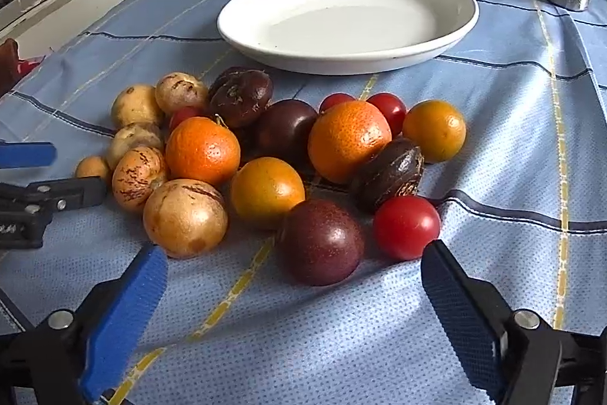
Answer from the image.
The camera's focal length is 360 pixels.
[request] How far is the dark purple fruit from me, looking through this camera? I need it in centimetres.
[reply] 14.6 cm
[request] Across, is the dark purple fruit bigger than 9 cm?
[reply] No
[request] Can you tell me which is farther away, the empty white plate or the blue-clothed bench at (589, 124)?
[reply] The empty white plate
[request] Tell me how far it is between the empty white plate at (347, 17) and the blue-clothed bench. I need it in centimetres.
[reply] 25.9 cm
